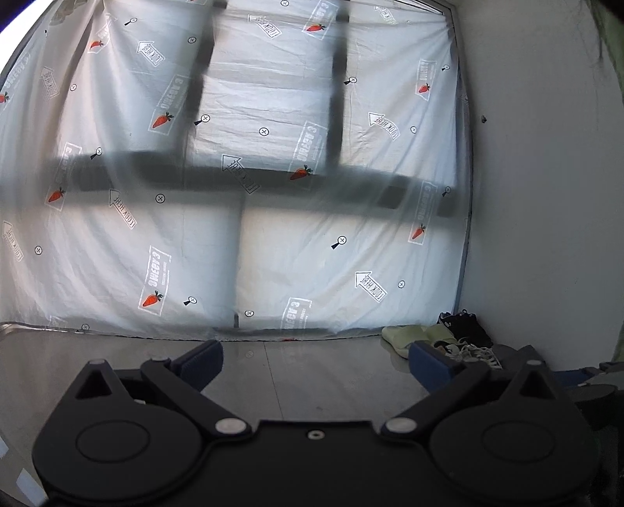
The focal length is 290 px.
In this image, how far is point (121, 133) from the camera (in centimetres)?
67.3

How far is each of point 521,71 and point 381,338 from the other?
43.67 inches

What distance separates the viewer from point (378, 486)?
0.139 feet

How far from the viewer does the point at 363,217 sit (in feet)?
3.02

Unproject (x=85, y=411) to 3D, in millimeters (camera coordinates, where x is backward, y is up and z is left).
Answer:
(-51, -36, 60)

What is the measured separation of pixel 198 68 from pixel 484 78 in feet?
3.52

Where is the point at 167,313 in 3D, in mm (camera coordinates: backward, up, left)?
(-827, -130, 467)

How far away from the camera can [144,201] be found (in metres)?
0.74

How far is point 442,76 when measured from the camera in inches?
35.86

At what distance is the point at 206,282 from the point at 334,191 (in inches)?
18.79

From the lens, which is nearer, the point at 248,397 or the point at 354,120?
the point at 248,397

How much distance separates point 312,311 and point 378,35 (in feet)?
3.47

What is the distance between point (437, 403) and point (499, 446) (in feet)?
0.08

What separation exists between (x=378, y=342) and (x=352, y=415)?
0.41 meters

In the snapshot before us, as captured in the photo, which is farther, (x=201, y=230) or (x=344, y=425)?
(x=201, y=230)

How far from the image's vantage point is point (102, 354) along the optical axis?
1.998ft

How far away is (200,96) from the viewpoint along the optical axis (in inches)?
28.58

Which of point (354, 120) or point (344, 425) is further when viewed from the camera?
point (354, 120)

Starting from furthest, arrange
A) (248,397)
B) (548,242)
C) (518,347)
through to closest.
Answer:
(518,347) → (548,242) → (248,397)

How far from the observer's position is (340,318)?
3.194 feet

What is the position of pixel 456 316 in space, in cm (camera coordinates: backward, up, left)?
(-97.8, -16.4, -50.9)

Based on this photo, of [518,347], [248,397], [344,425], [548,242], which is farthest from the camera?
[518,347]

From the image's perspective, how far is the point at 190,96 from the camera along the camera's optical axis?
71.6cm
